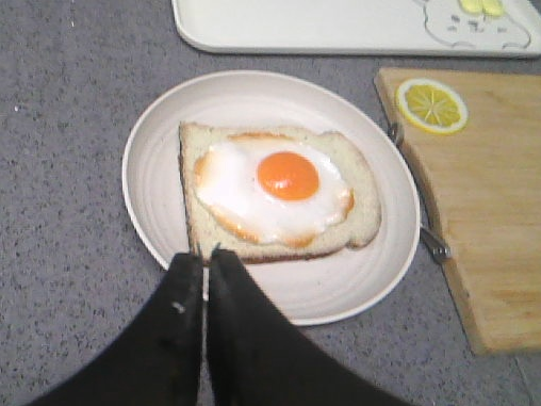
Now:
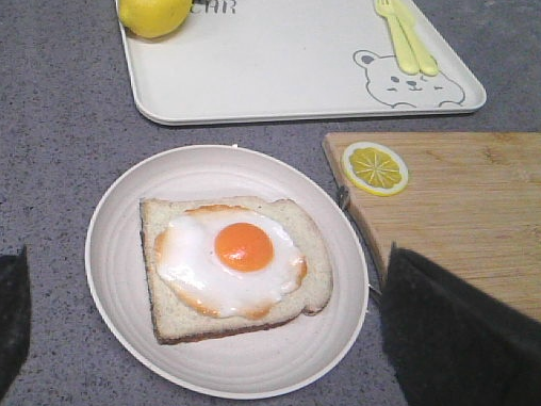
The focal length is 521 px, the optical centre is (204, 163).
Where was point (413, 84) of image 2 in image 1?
[475, 24]
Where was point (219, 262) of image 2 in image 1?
[262, 190]
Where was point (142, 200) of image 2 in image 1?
[181, 124]
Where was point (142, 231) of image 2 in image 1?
[180, 154]
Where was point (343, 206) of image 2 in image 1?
[395, 142]
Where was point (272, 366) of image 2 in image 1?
[312, 297]
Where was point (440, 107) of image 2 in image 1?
[503, 49]
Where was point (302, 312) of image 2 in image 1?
[346, 246]
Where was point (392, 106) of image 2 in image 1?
[451, 45]
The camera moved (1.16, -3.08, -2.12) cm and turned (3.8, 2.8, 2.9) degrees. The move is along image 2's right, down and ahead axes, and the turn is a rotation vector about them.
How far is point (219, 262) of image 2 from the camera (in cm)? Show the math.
Match in image 1: (262, 190)
Lens distortion: small
Corrected for the turn = (262, 190) rotated by (-3.8, -2.8, -2.9) degrees = (239, 222)
Parallax in y = 222 − 262 = -40 px
Pixels from centre = 222 − 163 = 59 px
Depth = (focal length × move down − pixels from centre × move ahead) / parallax = (521 × (-3.08) − 59 × (-2.12)) / (-40) = (-1604.68 − (-125.08)) / (-40) = -1479.6 / (-40) = 37.0 cm
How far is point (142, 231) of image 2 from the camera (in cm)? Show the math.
Match in image 1: (180, 154)
Lens distortion: small
Corrected for the turn = (180, 154) rotated by (-3.8, -2.8, -2.9) degrees = (155, 190)
Parallax in y = 190 − 231 = -41 px
Pixels from centre = 190 − 163 = 27 px
Depth = (focal length × move down − pixels from centre × move ahead) / parallax = (521 × (-3.08) − 27 × (-2.12)) / (-41) = (-1604.68 − (-57.24)) / (-41) = -1547.44 / (-41) = 37.7 cm
